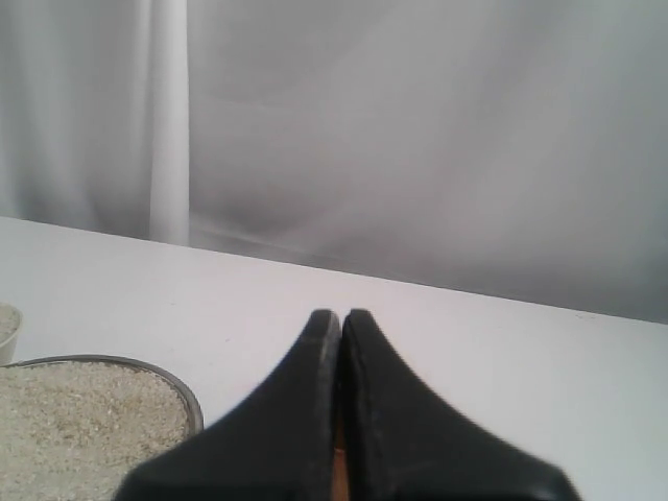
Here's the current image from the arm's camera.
Operator: Which is the closer of the two, the surface at (114, 480) or the surface at (231, 247)? Reply in plain English.
Robot: Of the surface at (114, 480) and the surface at (231, 247), the lower depth value goes to the surface at (114, 480).
Operator: Which is the closer of the two, the surface at (396, 273) or the surface at (499, 449)? Reply in plain English.
Robot: Of the surface at (396, 273) and the surface at (499, 449), the lower depth value goes to the surface at (499, 449).
Operator: Which is the closer of the two, the surface at (626, 253) or the surface at (86, 106)? Reply in plain English.
Robot: Of the surface at (626, 253) and the surface at (86, 106), the lower depth value goes to the surface at (626, 253).
